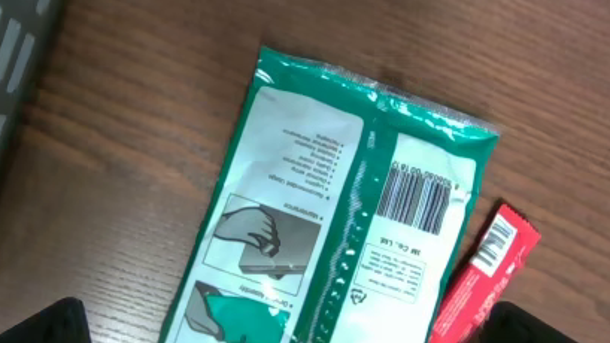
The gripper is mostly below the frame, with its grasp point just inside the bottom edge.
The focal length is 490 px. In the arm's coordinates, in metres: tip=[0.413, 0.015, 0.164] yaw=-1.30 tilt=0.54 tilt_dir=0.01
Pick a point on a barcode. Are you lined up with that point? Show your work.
Barcode: pixel (416, 194)
Where the gripper would land: (232, 238)
Error right in the picture ≈ 0.098 m
Error up in the picture ≈ 0.024 m
Picture right, in the arm's axes = (cos(yaw), sin(yaw)) = (cos(-1.30), sin(-1.30)) = (0.267, -0.964)
Picture up, in the arm's axes = (-sin(yaw), cos(yaw)) = (0.964, 0.267)
Move = error right × picture right + error up × picture up = 0.098 × (0.267, -0.964) + 0.024 × (0.964, 0.267) = (0.049, -0.088) m
Goal = tip + move = (0.413, 0.015) + (0.049, -0.088) = (0.462, -0.073) m
Distance to move = √(0.049² + (-0.088)²) = 0.101 m
Lined up (within 0.02 m)? 0.101 ≥ 0.02, so no
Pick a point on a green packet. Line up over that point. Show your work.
Green packet: pixel (294, 336)
Where the gripper would land: (232, 238)
Error right in the picture ≈ 0.033 m
Error up in the picture ≈ -0.050 m
Picture right, in the arm's axes = (cos(yaw), sin(yaw)) = (cos(-1.30), sin(-1.30)) = (0.267, -0.964)
Picture up, in the arm's axes = (-sin(yaw), cos(yaw)) = (0.964, 0.267)
Move = error right × picture right + error up × picture up = 0.033 × (0.267, -0.964) + (-0.050) × (0.964, 0.267) = (-0.039, -0.045) m
Goal = tip + move = (0.413, 0.015) + (-0.039, -0.045) = (0.374, -0.030) m
Distance to move = √((-0.039)² + (-0.045)²) = 0.060 m
Lined up before the move (within 0.02 m)? 0.060 ≥ 0.02, so no
